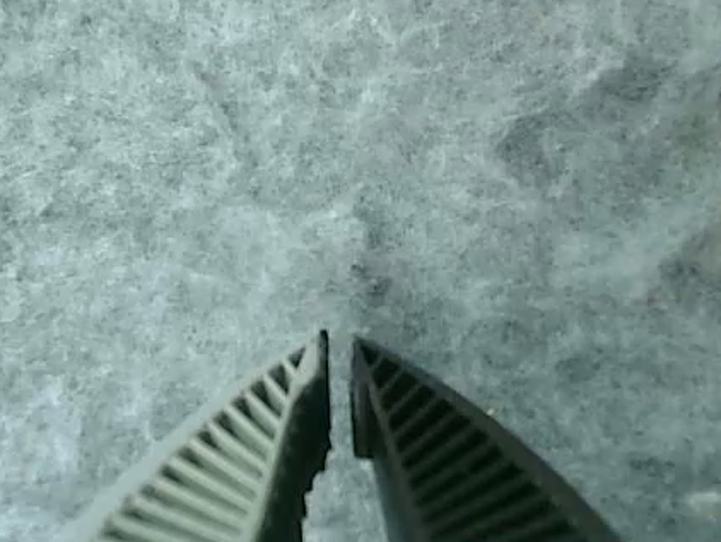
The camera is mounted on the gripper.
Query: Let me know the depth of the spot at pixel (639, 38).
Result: 15.5 cm
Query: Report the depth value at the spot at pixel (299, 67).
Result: 16.5 cm
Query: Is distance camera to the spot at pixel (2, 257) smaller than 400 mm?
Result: yes
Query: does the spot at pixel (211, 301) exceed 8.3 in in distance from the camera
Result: no
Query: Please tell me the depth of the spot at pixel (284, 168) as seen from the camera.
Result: 16.3 cm
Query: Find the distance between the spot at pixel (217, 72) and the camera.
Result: 16.7 cm
